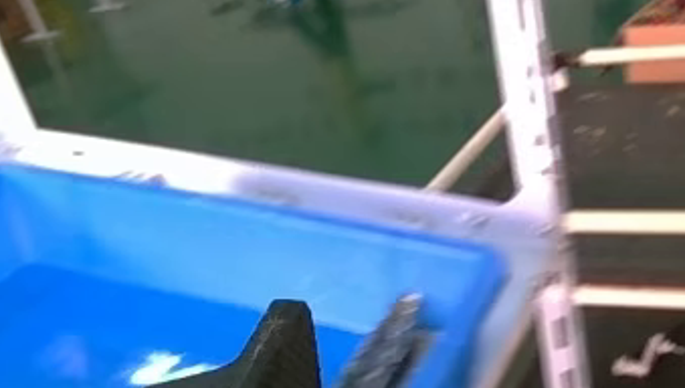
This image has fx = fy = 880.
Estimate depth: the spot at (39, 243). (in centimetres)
65.8 centimetres.
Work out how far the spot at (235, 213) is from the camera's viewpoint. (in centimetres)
56.7 centimetres.
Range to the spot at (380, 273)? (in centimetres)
52.6 centimetres.
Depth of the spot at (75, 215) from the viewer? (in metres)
0.632 metres.
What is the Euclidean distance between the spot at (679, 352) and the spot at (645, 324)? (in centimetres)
10.6 centimetres.
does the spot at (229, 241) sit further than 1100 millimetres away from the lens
No.
